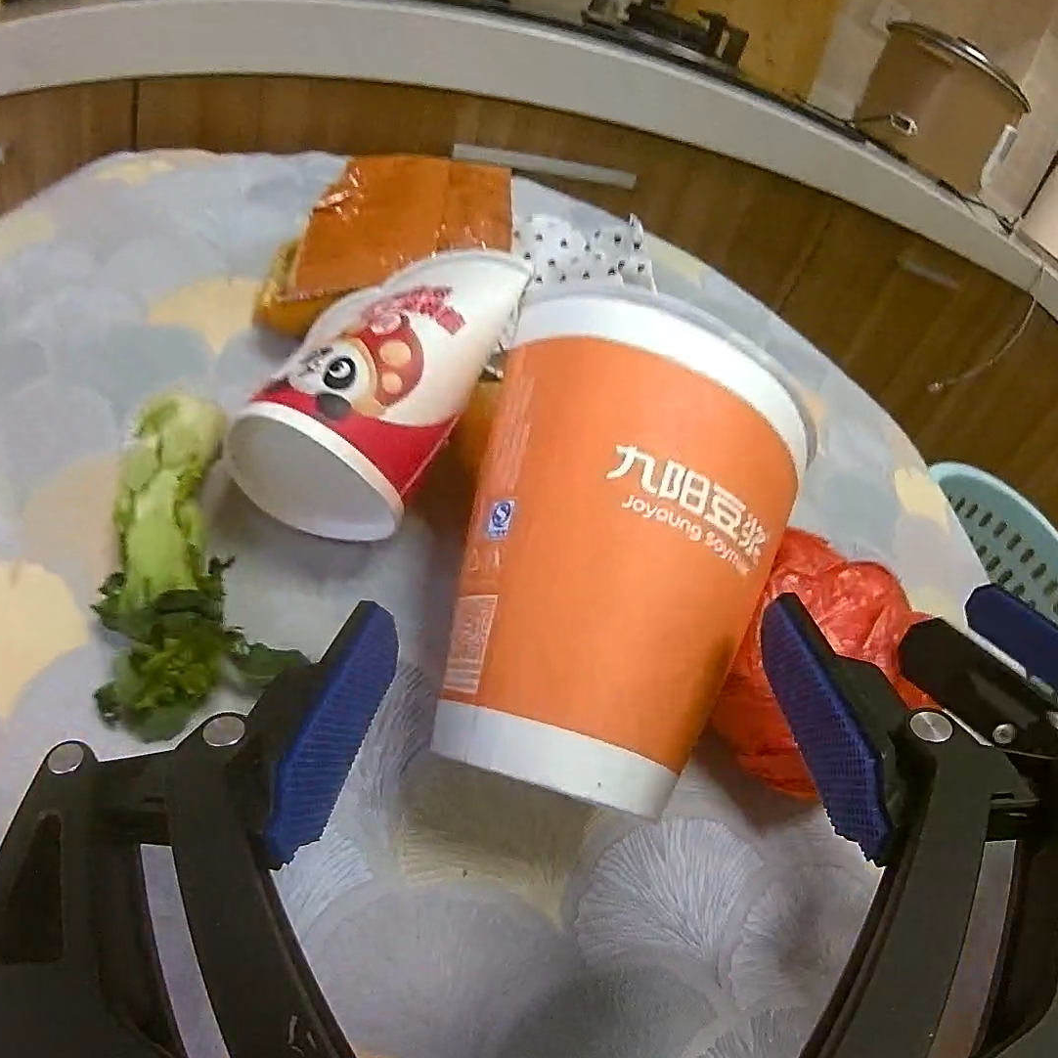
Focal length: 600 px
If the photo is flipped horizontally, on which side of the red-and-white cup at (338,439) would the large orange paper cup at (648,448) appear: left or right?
Left.
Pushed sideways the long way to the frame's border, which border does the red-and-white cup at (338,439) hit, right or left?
Right.
